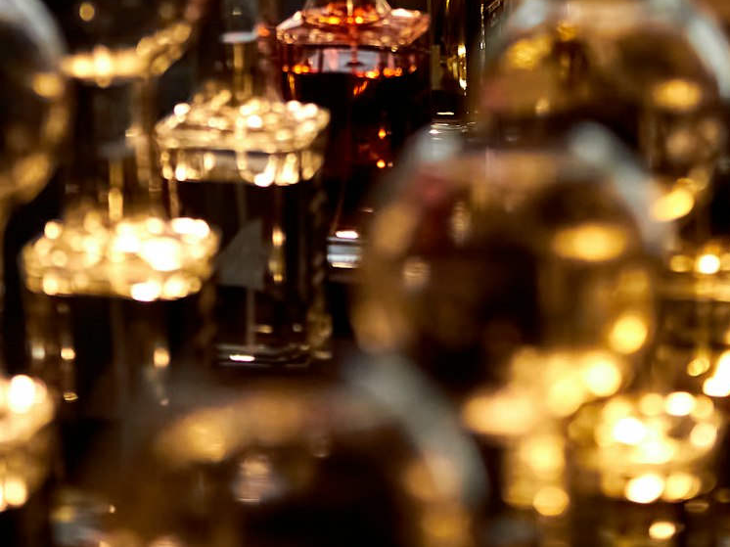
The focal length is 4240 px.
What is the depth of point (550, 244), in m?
1.13
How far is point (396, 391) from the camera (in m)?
1.07
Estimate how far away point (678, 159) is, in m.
1.28
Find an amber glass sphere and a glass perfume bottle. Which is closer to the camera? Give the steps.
Amber glass sphere: at (515, 272), depth ≈ 113.0 cm
Glass perfume bottle: at (728, 236), depth ≈ 139.8 cm
Compare the depths: 113.0 < 139.8
Closer to the camera: amber glass sphere
